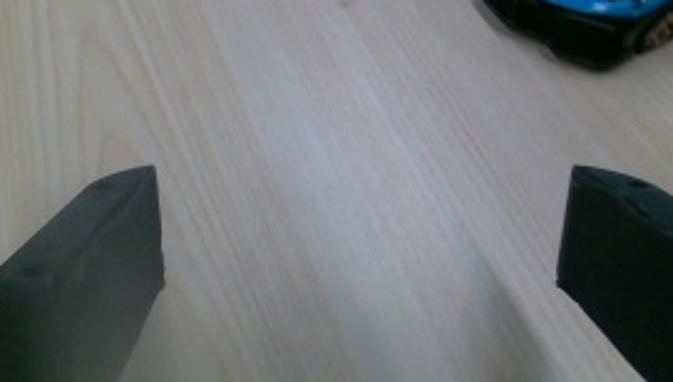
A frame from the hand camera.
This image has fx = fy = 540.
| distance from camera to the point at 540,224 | 13.5 centimetres |
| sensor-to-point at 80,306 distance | 6.8 centimetres |
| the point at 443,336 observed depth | 12.4 centimetres |
